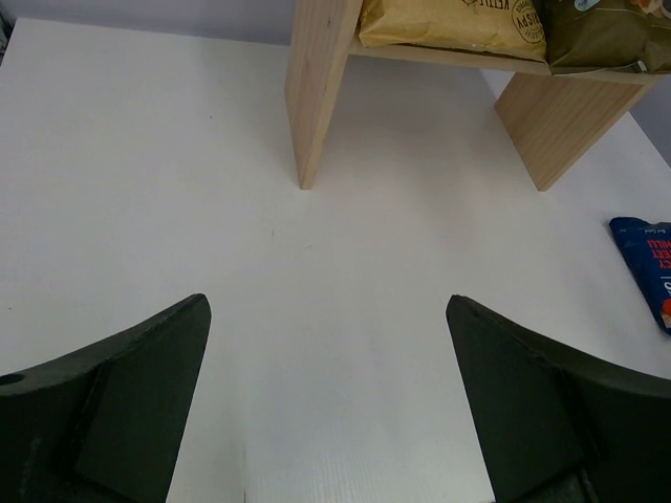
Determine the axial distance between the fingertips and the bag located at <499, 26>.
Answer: About 334 millimeters
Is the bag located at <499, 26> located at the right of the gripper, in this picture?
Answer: Yes
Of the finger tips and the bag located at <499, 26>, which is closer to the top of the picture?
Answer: The bag located at <499, 26>
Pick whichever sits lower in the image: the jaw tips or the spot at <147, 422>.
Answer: The spot at <147, 422>
